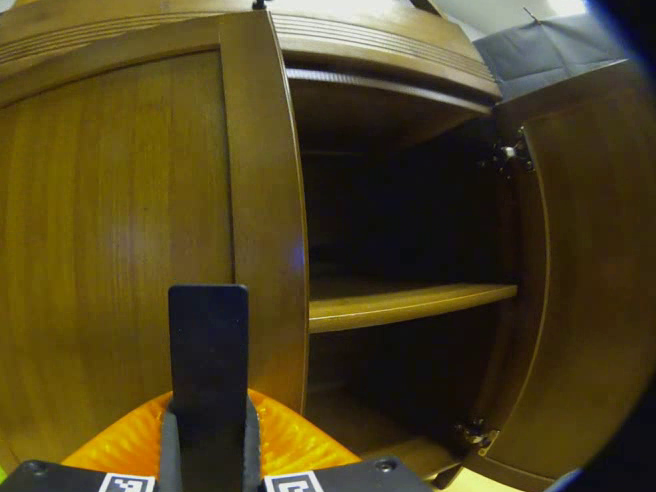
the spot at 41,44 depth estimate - 14.1 centimetres.
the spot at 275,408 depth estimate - 11.7 centimetres.
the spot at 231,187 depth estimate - 15.4 centimetres.
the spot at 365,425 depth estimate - 49.4 centimetres.
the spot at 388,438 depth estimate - 43.8 centimetres.
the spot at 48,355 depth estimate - 13.0 centimetres.
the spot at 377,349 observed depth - 64.5 centimetres.
